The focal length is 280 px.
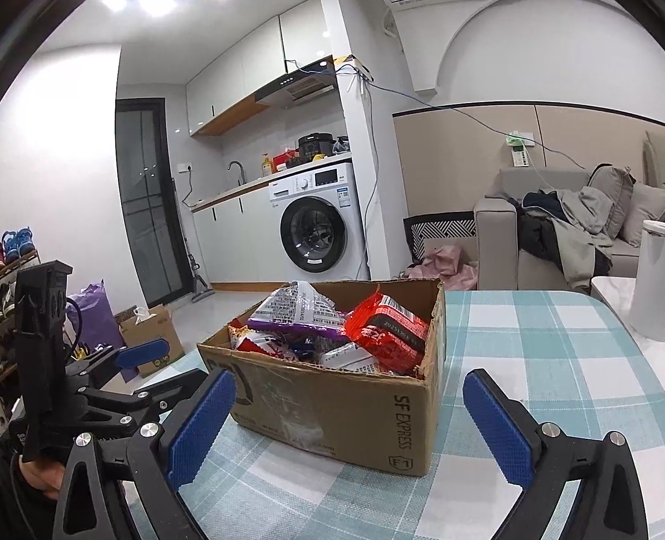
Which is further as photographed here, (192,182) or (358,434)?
(192,182)

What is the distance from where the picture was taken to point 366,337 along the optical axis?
0.178 m

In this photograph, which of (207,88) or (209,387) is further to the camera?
(207,88)

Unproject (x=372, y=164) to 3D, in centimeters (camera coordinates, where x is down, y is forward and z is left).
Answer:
(-58.9, 144.9, -21.4)

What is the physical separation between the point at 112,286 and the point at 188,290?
117.3 cm

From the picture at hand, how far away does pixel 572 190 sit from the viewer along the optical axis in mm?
1160

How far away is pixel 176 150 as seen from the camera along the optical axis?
225.7 cm

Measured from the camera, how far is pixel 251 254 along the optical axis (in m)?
2.228

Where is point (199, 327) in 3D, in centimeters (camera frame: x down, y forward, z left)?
(39.7, 180.9, 96.7)

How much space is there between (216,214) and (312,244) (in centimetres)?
108.8

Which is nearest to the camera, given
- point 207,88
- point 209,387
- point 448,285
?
point 209,387

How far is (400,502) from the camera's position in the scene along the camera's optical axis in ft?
0.453

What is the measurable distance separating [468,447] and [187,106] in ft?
10.747

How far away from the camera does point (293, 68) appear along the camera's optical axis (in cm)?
161.0

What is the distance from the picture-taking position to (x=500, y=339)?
0.302 m

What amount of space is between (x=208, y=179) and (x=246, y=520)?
118.25 inches

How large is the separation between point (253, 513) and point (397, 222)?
68.84 inches

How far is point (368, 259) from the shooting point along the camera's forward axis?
164.0 cm

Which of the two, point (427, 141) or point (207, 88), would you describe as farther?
point (207, 88)

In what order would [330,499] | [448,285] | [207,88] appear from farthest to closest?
[207,88] → [448,285] → [330,499]

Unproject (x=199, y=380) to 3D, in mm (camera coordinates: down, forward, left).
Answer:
(69, 155, 88)

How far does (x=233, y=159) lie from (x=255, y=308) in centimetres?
284.6

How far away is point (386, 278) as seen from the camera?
1629 mm
